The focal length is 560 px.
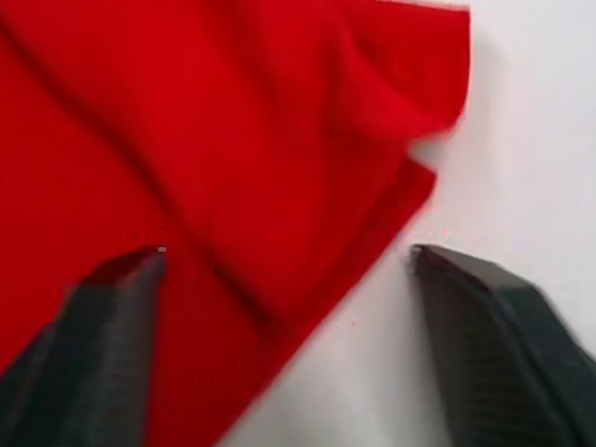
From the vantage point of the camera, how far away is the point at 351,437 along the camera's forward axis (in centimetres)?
9.4

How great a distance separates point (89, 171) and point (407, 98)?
0.219 feet

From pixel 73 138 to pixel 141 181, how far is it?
2.2cm

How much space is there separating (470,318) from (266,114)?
0.180 ft

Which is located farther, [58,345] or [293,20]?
[293,20]

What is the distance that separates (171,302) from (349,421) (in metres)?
0.04

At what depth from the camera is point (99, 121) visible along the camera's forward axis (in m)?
0.12

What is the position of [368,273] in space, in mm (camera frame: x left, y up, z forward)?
(-12, -9, 102)

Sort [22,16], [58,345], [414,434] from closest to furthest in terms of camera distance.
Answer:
[58,345], [414,434], [22,16]

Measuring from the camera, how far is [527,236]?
103 mm

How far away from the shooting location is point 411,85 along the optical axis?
0.358 feet

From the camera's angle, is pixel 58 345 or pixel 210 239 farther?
pixel 210 239

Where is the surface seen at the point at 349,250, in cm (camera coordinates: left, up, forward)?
(-0.9, -0.5, 10.2)

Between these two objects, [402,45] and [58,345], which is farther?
[402,45]

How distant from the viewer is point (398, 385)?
3.81 inches

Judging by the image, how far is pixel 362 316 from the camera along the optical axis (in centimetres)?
10.0

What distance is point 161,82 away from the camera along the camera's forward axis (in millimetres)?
114

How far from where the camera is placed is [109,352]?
2.68 inches

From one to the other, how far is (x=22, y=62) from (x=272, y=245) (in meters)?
0.09

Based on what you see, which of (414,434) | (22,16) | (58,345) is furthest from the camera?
(22,16)

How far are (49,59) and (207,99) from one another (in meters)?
0.04

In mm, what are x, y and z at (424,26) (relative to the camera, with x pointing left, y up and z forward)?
(-25, 39, 111)

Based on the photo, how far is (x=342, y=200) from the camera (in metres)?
0.10
